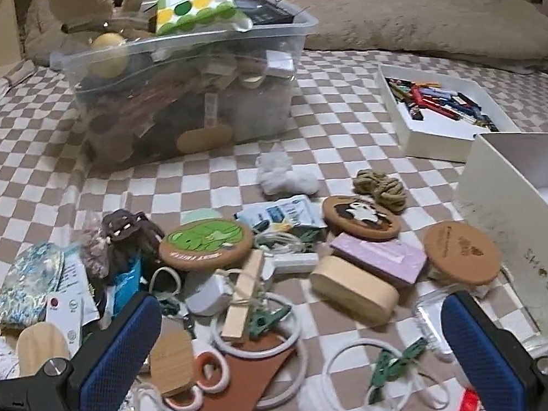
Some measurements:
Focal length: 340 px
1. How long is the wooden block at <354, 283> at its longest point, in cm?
8.4 centimetres.
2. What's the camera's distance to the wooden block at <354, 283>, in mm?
296 millimetres.
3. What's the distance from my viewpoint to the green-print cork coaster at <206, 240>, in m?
0.325 metres.
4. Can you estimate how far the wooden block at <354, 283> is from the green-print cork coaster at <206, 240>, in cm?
15.0 centimetres.
